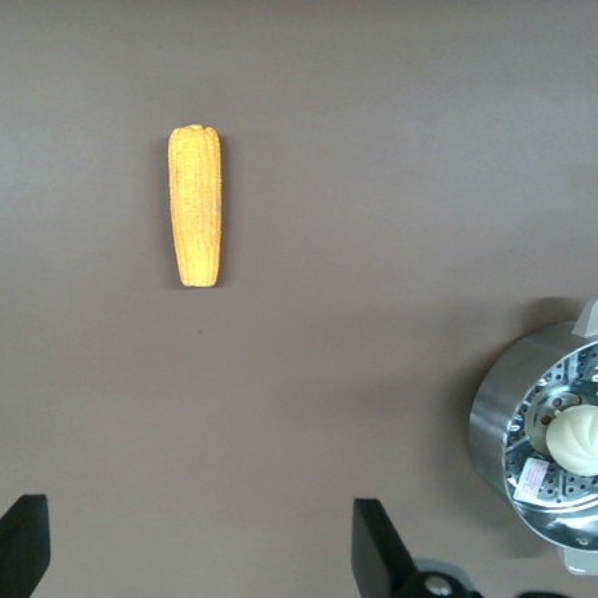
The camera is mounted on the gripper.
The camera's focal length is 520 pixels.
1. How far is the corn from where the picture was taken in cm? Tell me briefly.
47.9 centimetres or so.
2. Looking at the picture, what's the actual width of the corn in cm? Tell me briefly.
roughly 4.7 centimetres
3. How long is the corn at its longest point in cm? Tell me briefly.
Looks like 15.3 centimetres.
